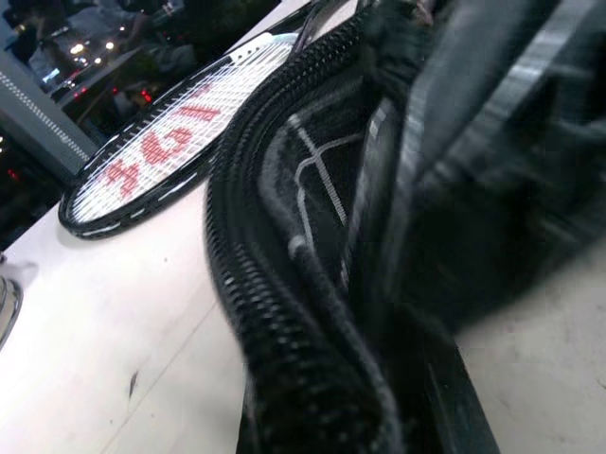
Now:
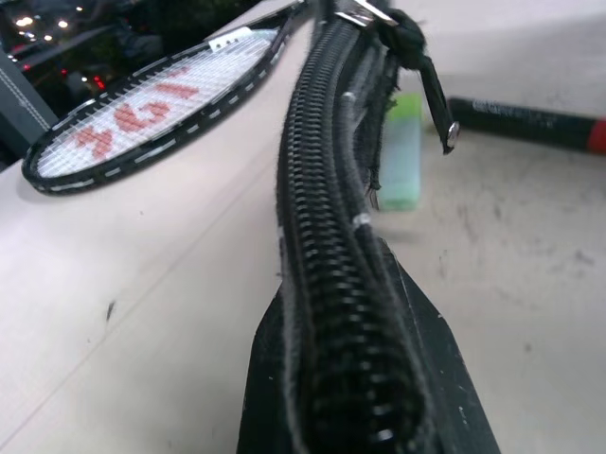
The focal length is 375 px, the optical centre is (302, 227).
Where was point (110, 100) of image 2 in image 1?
[139, 129]
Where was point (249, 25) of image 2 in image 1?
[271, 29]
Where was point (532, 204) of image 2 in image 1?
out of view
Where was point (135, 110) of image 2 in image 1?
[161, 139]
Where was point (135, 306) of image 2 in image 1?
[157, 381]
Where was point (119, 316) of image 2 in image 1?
[142, 392]
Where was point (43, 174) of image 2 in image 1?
[76, 218]
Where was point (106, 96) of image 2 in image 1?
[134, 125]
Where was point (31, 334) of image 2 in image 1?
[60, 408]
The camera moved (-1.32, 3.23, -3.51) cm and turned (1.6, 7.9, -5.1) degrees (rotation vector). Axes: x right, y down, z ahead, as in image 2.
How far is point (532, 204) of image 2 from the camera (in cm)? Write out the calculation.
Match in image 1: out of view, so can't triangulate
Depth ≈ 18.1 cm
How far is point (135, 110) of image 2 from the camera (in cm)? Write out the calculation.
Match in image 1: (161, 139)
Lens distortion: small
Corrected for the turn = (161, 139) rotated by (-1.6, -7.9, 5.1) degrees = (108, 130)
Shift in x = 108 - 135 = -27 px
Pixels from centre = 108 - 302 = -194 px
Depth = (focal length * move right - pixels from centre * move ahead) / shift = (375 * (-1.32) - (-194) * (-3.51)) / (-27) = (-495 - 680.94) / (-27) = -1175.94 / (-27) = 43.6 cm
